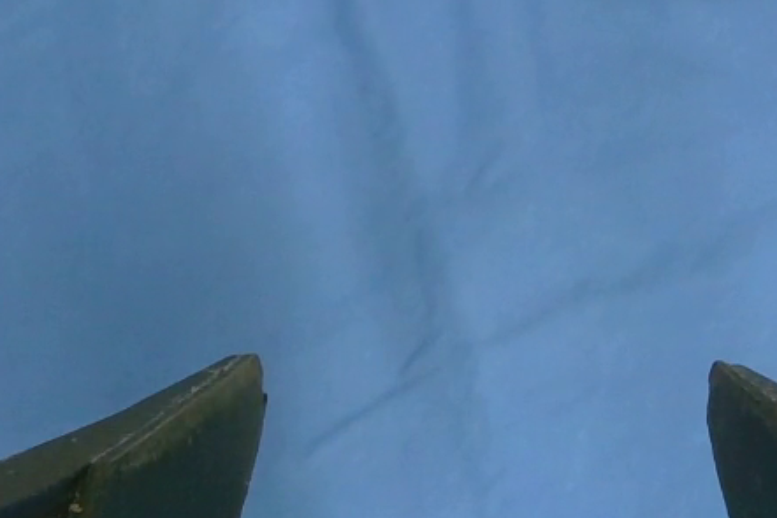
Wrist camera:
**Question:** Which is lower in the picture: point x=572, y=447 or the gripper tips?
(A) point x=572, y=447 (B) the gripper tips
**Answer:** A

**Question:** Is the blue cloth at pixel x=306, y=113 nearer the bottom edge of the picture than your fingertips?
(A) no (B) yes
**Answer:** A

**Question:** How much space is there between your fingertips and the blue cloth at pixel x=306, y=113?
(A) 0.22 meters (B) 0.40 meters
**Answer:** A

